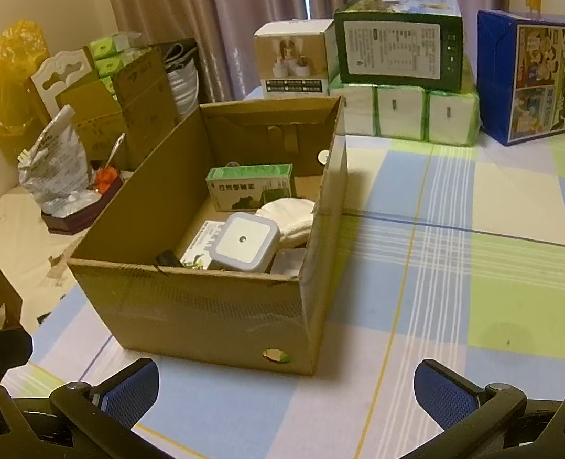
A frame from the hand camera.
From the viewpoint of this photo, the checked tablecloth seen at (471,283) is three hundred ninety-eight millimetres away.
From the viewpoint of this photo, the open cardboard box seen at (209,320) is three hundred thirteen millimetres away.
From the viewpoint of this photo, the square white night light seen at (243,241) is four hundred twenty millimetres away.
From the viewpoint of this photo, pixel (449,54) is five hundred thirty millimetres away.
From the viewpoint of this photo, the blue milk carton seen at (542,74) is five hundred twenty-nine millimetres away.
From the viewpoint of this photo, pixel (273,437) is two hundred ninety-nine millimetres away.
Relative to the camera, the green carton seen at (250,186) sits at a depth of five hundred twenty-four millimetres.
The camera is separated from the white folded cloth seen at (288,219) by four hundred fifty-three millimetres.
